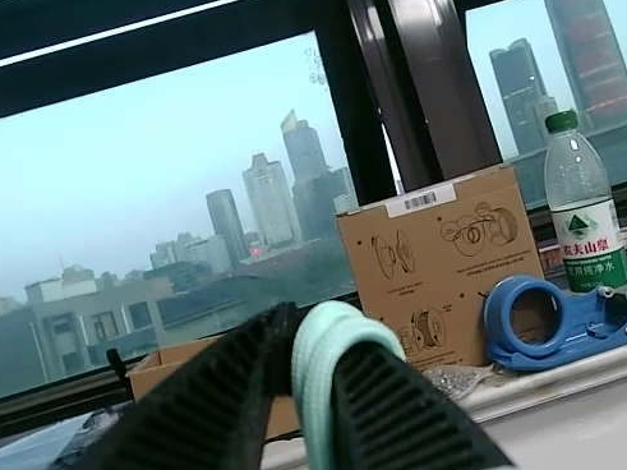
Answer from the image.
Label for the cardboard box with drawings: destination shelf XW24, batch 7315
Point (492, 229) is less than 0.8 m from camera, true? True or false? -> true
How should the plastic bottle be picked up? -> Gently around its body, kept upright
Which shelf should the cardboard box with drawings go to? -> XW24
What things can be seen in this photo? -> There are cardboard boxes, a plastic bottle with a green cap, a blue tape dispenser, and a window with tall buildings outside.
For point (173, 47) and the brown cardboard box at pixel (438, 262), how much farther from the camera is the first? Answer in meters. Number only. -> 0.209
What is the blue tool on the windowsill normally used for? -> Dispensing and cutting tape
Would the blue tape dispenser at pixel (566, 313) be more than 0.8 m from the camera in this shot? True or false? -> false
